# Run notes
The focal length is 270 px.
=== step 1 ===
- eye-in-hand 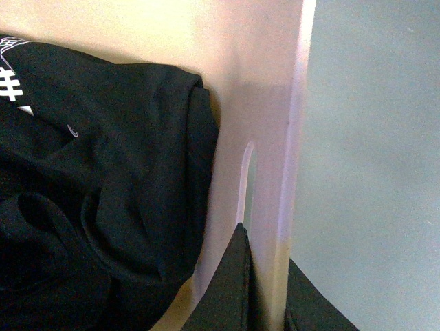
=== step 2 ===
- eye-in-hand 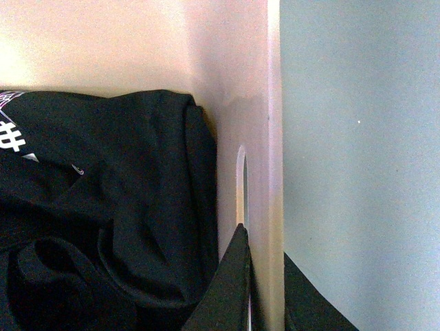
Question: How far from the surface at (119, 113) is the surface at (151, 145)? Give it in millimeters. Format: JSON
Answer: {"estimate_mm": 34}

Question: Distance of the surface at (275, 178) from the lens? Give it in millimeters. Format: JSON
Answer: {"estimate_mm": 67}

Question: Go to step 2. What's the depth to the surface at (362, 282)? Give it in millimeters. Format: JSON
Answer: {"estimate_mm": 320}

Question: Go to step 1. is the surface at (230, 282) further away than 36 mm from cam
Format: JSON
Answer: {"estimate": true}

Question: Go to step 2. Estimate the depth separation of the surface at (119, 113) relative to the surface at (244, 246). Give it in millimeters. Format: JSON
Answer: {"estimate_mm": 116}

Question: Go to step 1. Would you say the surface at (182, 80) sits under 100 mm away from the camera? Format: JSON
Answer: {"estimate": false}

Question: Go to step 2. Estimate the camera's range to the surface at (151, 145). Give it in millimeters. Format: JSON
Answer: {"estimate_mm": 196}

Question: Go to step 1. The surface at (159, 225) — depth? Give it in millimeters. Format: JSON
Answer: {"estimate_mm": 176}

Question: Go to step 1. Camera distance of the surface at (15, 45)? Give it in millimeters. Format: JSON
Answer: {"estimate_mm": 200}

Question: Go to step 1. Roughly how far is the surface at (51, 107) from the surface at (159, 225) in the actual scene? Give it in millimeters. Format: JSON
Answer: {"estimate_mm": 129}

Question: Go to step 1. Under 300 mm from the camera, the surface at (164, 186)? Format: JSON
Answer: {"estimate": true}

